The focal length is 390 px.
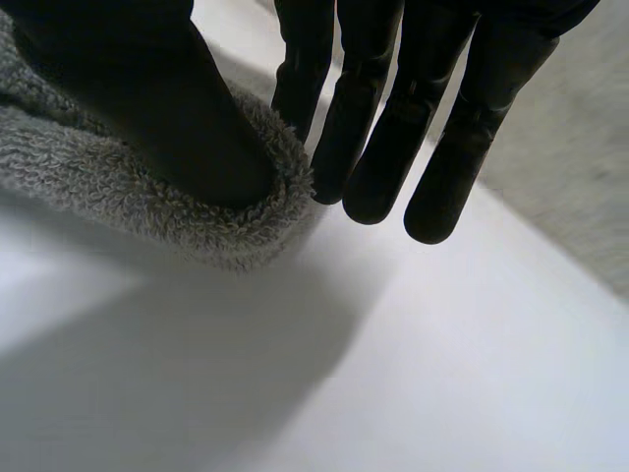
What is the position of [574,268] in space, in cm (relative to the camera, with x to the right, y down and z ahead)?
(36.4, 5.0, 53.0)

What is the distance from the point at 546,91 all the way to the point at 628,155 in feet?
0.426

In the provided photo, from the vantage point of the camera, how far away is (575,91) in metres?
0.498

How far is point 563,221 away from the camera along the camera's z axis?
545mm

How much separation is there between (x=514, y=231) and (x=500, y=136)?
14.5 cm

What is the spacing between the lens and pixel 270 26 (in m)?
0.558

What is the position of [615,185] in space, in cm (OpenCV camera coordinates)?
(40.2, -6.3, 50.6)

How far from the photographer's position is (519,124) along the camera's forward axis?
538 mm

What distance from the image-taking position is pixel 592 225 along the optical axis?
1.740 ft

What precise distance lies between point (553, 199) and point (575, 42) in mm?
202

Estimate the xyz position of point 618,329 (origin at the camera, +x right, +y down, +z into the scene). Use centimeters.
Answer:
(35.1, 11.1, 43.8)

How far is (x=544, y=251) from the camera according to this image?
508 mm

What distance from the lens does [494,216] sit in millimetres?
503

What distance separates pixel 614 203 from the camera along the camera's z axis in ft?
1.677

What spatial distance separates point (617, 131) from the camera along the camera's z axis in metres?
0.489
